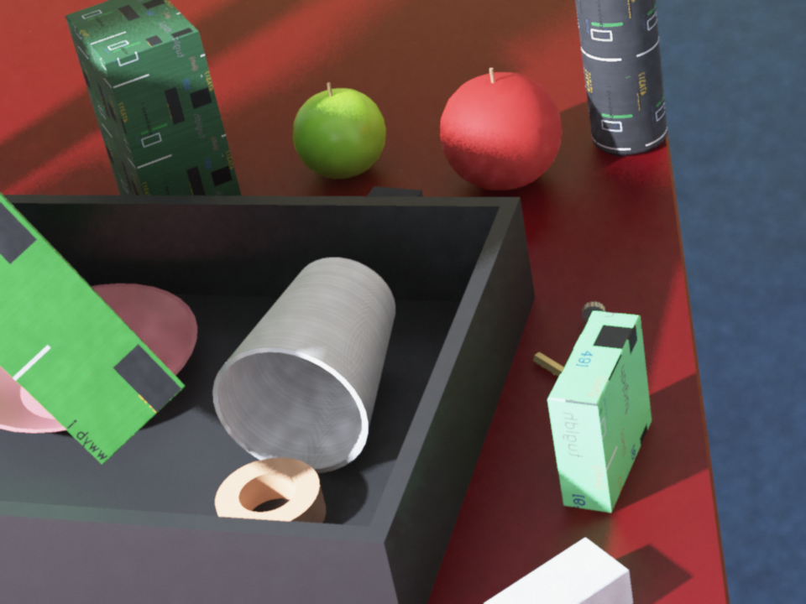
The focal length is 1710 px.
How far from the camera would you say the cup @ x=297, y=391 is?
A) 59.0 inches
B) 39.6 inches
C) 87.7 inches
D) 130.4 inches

B

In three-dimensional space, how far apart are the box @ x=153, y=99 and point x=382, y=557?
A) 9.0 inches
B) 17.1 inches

B

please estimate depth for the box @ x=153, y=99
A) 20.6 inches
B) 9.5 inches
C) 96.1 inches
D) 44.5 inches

D

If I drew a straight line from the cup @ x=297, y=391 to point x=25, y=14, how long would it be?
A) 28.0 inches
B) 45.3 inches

A

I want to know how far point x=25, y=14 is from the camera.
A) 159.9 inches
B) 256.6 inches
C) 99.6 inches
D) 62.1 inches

D

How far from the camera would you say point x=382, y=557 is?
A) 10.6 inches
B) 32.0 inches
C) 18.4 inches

B

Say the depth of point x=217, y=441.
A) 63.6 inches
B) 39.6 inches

B

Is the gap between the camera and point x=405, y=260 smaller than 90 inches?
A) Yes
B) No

A

